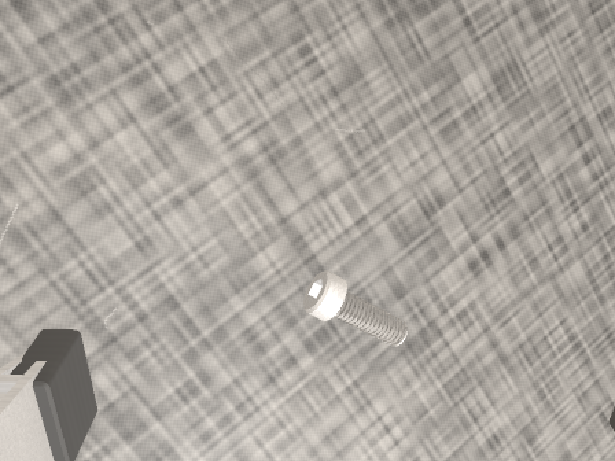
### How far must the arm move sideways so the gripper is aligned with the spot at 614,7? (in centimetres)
8.8 centimetres right

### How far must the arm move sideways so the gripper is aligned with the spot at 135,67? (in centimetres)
5.1 centimetres left

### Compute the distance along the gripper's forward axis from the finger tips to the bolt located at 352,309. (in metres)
0.039 metres

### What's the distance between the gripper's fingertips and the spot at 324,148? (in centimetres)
6.7 centimetres

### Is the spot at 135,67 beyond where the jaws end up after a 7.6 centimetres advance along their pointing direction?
no

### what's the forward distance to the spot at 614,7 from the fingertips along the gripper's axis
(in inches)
4.4 inches

